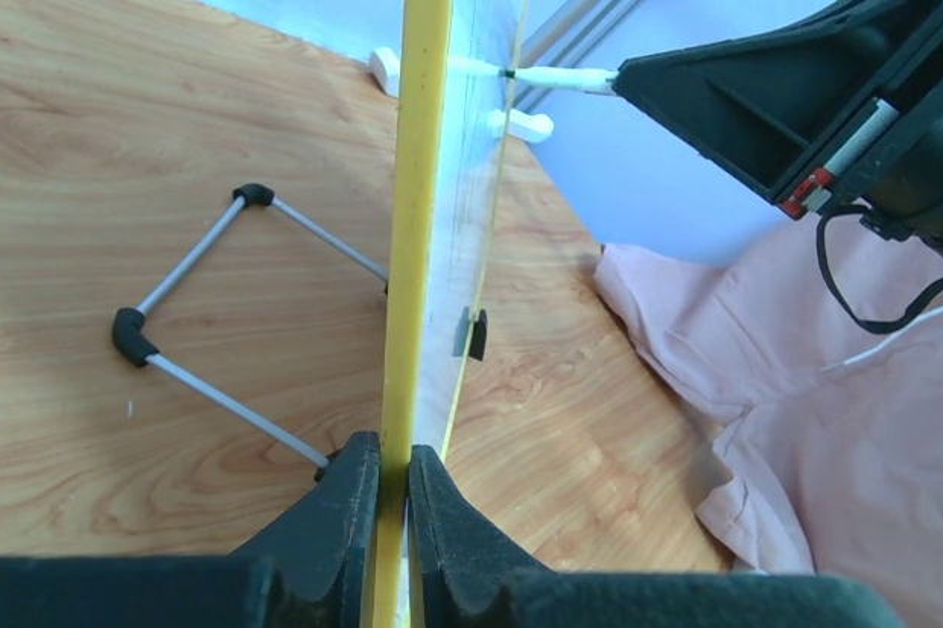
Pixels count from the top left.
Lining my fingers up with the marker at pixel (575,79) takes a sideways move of 74mm right.
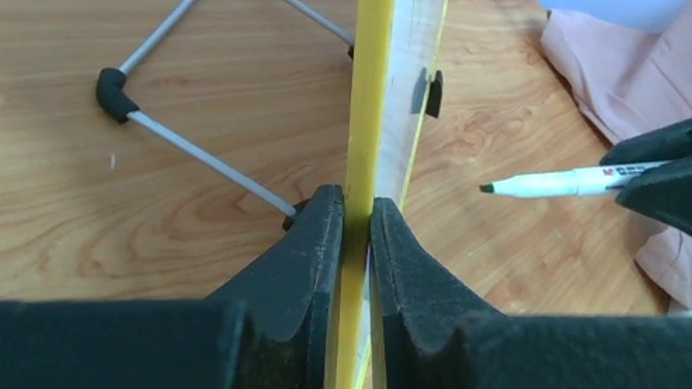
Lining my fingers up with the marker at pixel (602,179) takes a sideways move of 84mm right.
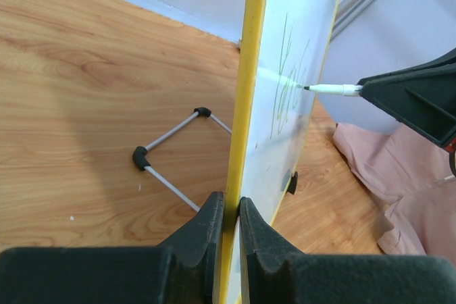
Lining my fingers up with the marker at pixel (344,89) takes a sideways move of 95mm right.
